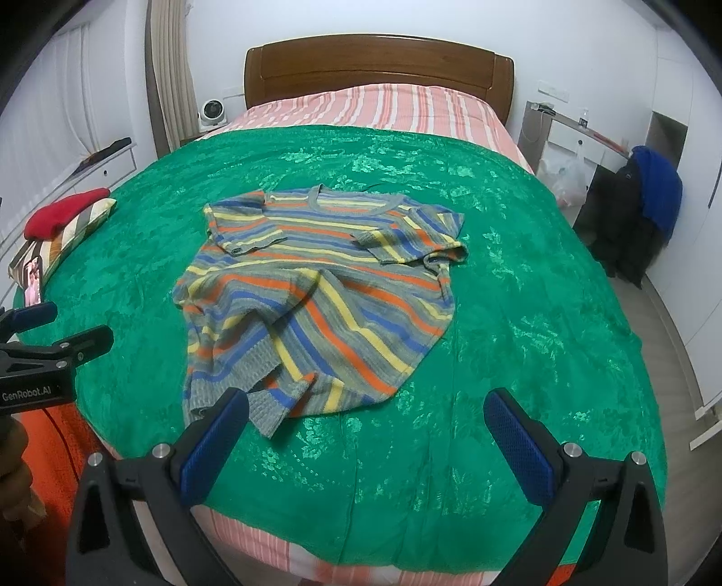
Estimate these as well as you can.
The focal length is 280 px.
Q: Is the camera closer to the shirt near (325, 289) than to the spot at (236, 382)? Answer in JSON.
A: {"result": false}
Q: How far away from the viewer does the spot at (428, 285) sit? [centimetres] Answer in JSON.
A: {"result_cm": 32.9}
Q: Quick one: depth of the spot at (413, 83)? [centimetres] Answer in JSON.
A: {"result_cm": 128.0}
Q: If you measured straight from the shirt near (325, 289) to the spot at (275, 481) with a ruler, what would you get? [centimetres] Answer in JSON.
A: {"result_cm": 19.5}
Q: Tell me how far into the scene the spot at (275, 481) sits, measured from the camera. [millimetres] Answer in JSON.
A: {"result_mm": 186}
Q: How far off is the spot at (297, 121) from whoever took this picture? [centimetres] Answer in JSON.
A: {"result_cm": 113.0}
